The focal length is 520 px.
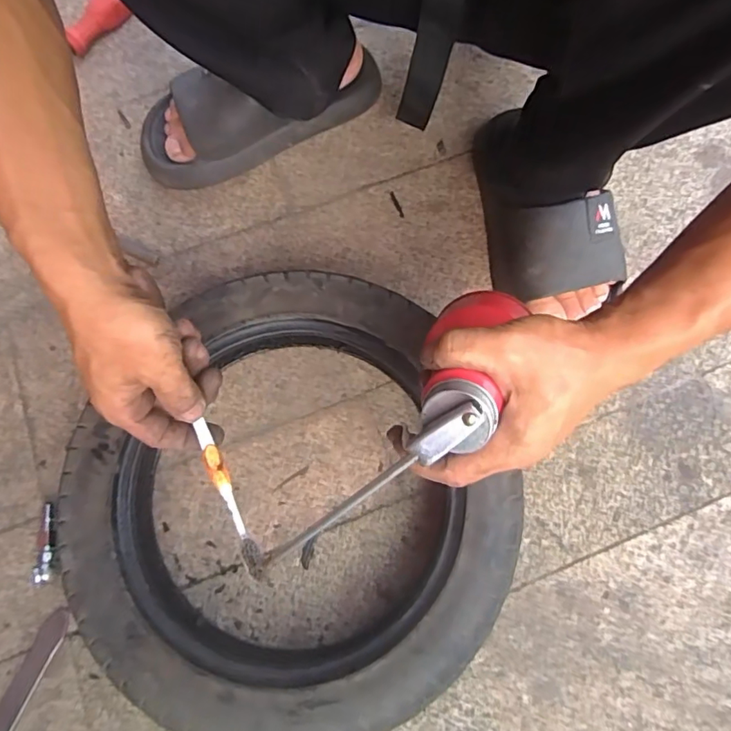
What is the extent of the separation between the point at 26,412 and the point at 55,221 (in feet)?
0.897

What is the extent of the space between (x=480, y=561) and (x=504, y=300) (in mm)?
192

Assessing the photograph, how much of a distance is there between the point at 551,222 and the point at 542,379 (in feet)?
0.741

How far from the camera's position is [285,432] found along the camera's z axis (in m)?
0.478

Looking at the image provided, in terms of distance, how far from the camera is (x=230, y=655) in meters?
0.389

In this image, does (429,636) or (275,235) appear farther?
(275,235)

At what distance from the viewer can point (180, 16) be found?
0.293m

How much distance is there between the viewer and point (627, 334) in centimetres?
27.4

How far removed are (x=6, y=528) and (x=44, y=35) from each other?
39.4cm

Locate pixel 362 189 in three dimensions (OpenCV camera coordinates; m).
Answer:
(-0.003, -0.184, 0.535)

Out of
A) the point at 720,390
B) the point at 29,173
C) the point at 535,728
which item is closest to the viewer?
the point at 29,173

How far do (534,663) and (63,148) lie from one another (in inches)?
19.54

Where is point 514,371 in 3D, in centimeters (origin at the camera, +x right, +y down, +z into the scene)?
(7.9, 0.3, 27.8)

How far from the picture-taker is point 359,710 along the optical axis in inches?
14.39

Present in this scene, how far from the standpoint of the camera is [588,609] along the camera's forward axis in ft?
1.450

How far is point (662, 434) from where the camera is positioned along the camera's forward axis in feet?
1.551

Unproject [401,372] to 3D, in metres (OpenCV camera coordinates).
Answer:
(0.030, 0.005, 0.435)

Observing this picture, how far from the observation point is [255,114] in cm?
49.9

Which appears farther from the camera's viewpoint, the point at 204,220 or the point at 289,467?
the point at 204,220

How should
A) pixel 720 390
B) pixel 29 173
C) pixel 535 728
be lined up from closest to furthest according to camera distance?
pixel 29 173, pixel 535 728, pixel 720 390

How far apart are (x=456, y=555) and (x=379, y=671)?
95 millimetres

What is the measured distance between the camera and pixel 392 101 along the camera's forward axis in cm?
55.9
